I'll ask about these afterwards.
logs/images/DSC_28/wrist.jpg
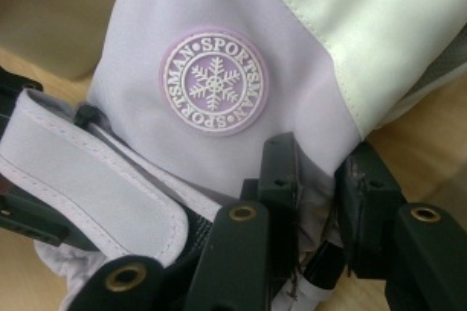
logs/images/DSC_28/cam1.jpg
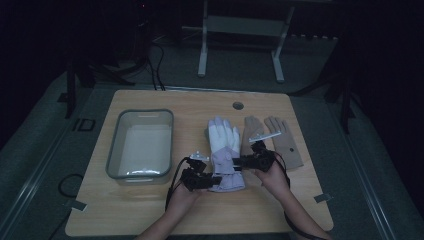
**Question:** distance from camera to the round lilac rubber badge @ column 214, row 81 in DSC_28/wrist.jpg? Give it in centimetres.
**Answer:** 9.3 centimeters.

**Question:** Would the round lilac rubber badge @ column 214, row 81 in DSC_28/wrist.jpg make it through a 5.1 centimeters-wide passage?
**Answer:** Yep.

